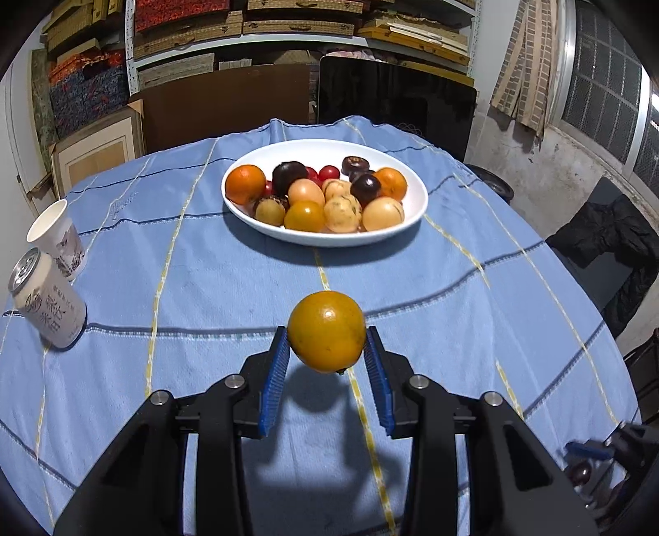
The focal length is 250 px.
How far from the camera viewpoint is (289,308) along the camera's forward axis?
207 millimetres

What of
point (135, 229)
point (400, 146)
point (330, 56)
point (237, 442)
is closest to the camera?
point (237, 442)

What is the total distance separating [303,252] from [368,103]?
1161 mm

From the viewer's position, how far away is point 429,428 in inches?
2.13

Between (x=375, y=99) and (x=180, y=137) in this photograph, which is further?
(x=375, y=99)

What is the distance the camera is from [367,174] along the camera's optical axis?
0.251 m

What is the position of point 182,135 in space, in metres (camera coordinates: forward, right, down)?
(0.951, -0.689, -0.655)

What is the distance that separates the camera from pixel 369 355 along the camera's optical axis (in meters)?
0.104

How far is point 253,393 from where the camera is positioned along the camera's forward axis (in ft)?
0.240

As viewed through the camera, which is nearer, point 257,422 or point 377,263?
point 257,422

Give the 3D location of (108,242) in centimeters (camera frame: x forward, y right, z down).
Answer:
(24.4, -29.0, -3.9)

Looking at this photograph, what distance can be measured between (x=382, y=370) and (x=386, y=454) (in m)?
0.100

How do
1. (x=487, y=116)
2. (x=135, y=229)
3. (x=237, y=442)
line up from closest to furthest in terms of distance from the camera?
(x=237, y=442), (x=135, y=229), (x=487, y=116)

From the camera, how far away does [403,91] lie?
102.0 centimetres

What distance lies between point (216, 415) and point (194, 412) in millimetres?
13

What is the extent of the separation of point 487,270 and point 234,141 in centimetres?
50.6

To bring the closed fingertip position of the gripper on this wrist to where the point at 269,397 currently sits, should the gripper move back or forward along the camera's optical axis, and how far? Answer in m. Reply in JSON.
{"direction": "back", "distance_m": 0.056}

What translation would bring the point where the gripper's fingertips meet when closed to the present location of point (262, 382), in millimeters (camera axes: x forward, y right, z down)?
(-52, -21, 3)

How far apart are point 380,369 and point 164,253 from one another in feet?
0.837

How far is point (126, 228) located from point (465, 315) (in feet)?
1.361

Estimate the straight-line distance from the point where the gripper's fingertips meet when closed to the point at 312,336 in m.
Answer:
0.027

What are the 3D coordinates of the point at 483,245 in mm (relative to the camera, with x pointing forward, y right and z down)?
(280, 204, -34)

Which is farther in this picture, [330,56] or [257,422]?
[330,56]

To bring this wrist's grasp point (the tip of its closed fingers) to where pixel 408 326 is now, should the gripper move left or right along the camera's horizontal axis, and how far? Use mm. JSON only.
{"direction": "right", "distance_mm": 71}

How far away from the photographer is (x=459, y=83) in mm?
1009

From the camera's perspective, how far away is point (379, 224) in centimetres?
23.9

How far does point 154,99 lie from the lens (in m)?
0.778
